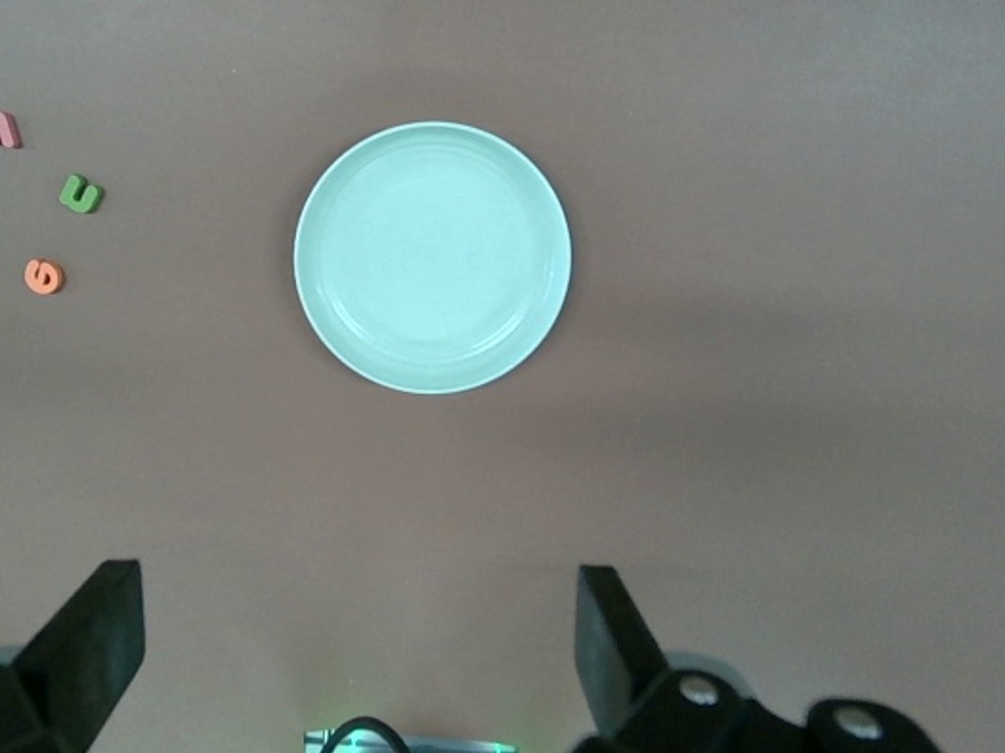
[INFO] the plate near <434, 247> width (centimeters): 19.8
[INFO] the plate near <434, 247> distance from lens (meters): 0.549
